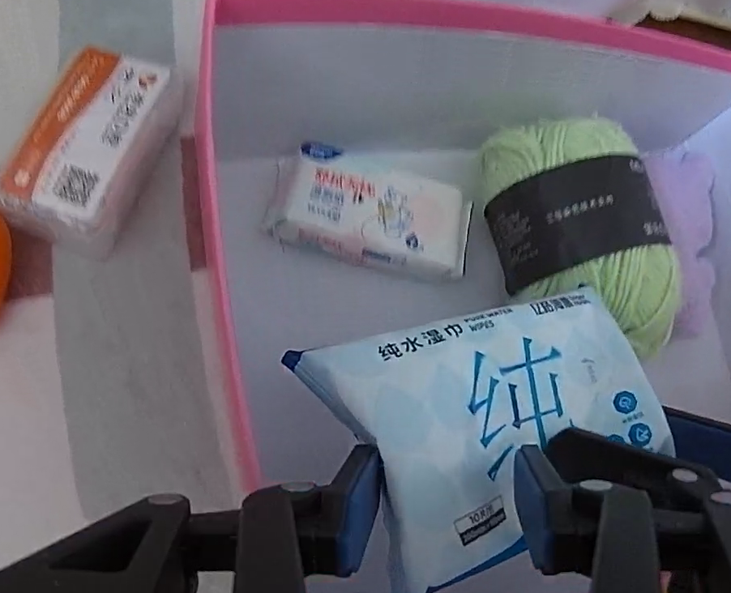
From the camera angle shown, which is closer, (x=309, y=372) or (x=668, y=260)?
(x=309, y=372)

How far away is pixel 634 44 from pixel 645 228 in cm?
8.3

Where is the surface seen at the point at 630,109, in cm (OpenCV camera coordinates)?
(13.4, -9.8, 28.0)

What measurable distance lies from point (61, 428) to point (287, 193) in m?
0.139

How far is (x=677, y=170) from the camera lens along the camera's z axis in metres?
0.299

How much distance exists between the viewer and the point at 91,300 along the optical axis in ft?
0.803

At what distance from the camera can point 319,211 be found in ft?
0.831

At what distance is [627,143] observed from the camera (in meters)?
0.248

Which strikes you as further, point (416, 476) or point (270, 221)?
point (270, 221)

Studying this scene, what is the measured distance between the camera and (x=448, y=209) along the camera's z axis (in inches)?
10.61

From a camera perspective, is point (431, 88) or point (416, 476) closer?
point (416, 476)

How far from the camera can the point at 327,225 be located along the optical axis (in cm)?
25.3

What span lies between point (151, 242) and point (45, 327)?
0.061m

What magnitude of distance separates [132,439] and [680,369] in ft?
0.923

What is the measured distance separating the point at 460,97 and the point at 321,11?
86mm

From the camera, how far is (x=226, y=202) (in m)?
0.267

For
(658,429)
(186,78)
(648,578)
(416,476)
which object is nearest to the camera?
(648,578)

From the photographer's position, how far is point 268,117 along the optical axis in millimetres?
244

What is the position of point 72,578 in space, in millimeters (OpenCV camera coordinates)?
(-40, 36, 66)

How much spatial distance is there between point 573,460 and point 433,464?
4.1 cm

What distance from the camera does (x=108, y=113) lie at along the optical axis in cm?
23.7

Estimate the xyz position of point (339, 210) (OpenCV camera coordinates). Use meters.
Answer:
(-0.011, -0.037, 0.256)

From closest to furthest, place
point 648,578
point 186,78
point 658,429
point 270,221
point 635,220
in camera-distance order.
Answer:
1. point 648,578
2. point 658,429
3. point 635,220
4. point 270,221
5. point 186,78
